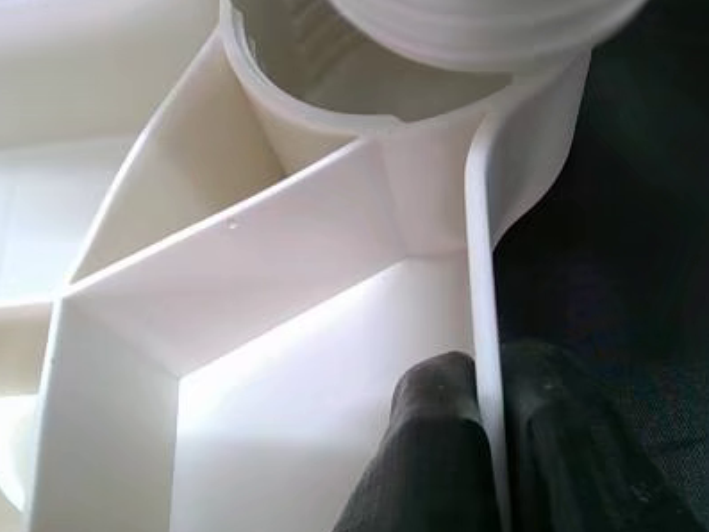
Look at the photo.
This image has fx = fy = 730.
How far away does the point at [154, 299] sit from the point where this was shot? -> About 0.136 m.
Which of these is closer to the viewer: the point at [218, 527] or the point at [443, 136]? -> The point at [443, 136].
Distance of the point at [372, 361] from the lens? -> About 0.128 m.
